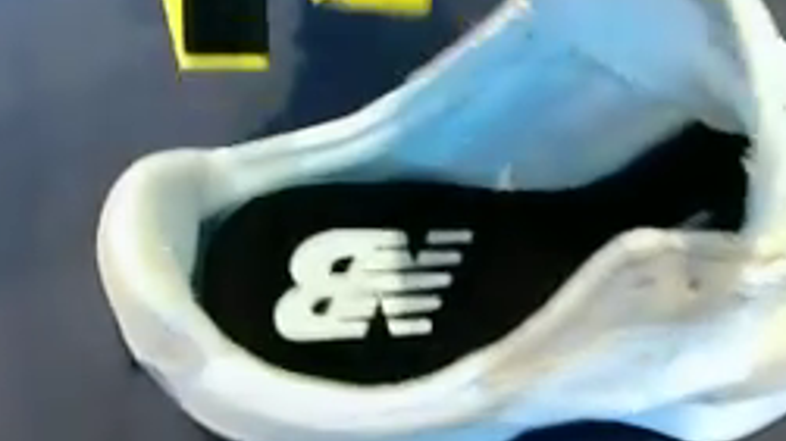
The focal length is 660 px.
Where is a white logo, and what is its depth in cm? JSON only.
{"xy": [352, 276], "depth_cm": 18.0}
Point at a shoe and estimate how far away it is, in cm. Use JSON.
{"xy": [637, 207], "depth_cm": 19.4}
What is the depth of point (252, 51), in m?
0.129
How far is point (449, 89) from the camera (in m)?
0.168
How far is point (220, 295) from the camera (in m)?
0.164
